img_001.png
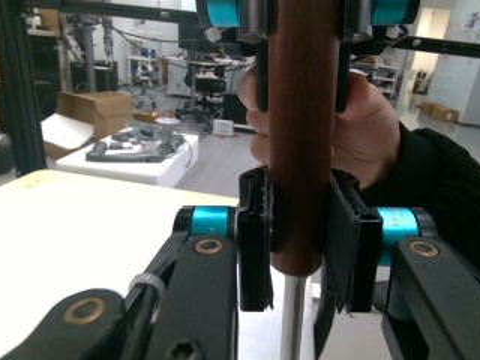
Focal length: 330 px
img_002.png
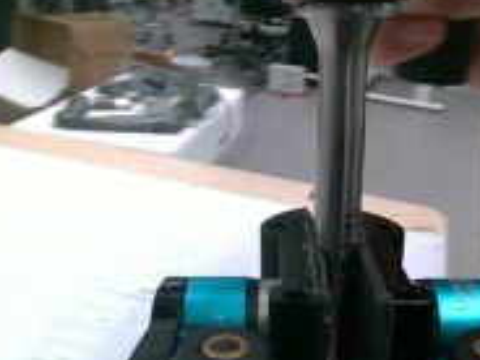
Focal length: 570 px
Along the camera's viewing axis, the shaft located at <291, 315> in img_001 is 0.111 m out.
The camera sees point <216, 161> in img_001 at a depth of 2.651 m.
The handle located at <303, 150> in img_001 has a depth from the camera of 0.089 m.
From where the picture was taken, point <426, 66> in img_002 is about 0.167 m away.
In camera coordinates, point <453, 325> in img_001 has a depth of 0.049 m.
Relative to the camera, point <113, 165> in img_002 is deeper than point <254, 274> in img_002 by 0.181 m.
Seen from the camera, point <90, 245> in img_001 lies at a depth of 0.471 m.
